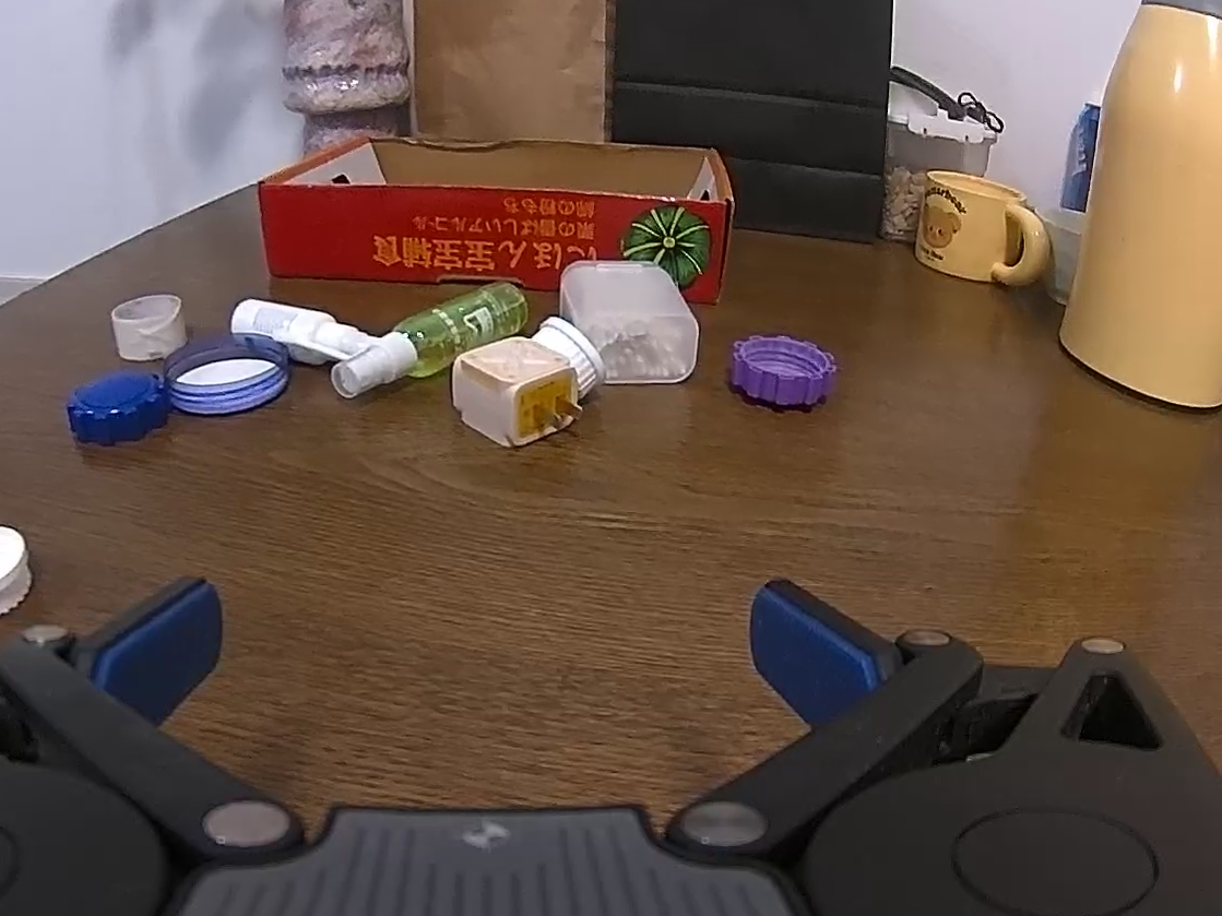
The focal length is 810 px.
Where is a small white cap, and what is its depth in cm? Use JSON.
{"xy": [562, 337], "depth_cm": 37.9}
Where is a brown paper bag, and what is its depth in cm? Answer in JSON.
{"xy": [508, 22], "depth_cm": 74.4}
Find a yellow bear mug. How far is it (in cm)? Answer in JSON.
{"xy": [981, 229], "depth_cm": 57.7}
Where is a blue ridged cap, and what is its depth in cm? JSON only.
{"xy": [119, 406], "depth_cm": 36.3}
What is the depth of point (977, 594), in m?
0.257
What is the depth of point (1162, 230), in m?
0.366
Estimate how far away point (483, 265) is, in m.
0.548
